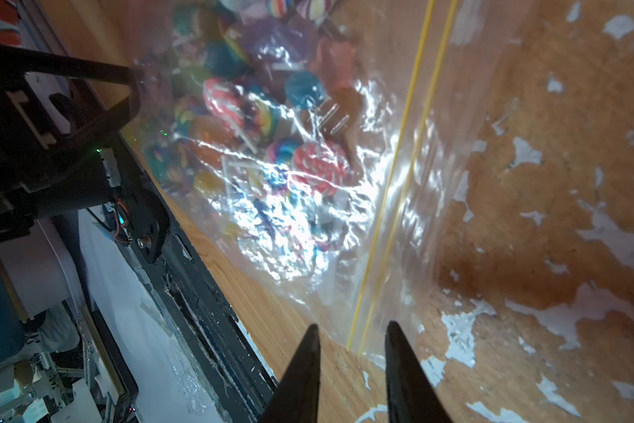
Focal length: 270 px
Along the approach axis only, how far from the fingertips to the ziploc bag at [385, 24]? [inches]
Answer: 1.9
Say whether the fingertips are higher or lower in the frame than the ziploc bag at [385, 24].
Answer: lower
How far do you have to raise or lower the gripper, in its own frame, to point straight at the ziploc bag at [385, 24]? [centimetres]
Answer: up: 9.3
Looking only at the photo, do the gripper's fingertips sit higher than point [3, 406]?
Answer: yes
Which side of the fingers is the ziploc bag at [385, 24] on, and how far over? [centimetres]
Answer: right: 1.0
